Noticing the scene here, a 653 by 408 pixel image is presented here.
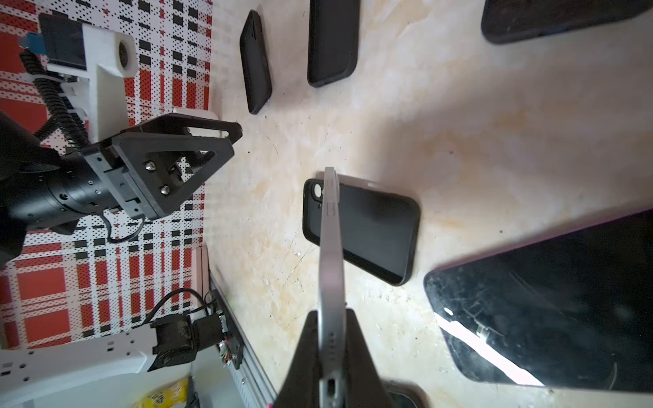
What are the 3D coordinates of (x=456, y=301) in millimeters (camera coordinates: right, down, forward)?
(90, 68, 162)

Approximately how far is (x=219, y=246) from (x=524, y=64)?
63.6cm

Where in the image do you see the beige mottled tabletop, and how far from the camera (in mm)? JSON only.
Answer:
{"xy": [459, 123], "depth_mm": 164}

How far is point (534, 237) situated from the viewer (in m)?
0.136

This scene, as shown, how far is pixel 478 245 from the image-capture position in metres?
0.158

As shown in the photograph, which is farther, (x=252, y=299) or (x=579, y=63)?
(x=252, y=299)

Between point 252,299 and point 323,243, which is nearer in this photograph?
point 323,243

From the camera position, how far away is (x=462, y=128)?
0.533ft

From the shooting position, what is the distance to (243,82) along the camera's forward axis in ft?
1.467

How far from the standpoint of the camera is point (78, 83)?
0.187m

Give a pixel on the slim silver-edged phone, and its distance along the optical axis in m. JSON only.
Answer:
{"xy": [330, 247], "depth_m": 0.082}

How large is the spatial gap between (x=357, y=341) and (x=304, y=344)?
0.017 metres

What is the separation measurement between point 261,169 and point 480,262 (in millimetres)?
344

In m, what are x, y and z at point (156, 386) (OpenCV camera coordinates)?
(-0.634, 0.636, 0.827)

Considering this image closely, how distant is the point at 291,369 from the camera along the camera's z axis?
0.064m

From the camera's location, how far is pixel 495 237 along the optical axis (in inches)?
5.90

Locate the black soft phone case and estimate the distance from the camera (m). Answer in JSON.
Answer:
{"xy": [382, 233], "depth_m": 0.214}

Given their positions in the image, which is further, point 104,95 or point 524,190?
point 104,95

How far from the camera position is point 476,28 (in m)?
0.154

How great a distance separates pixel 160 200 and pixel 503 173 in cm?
26.1
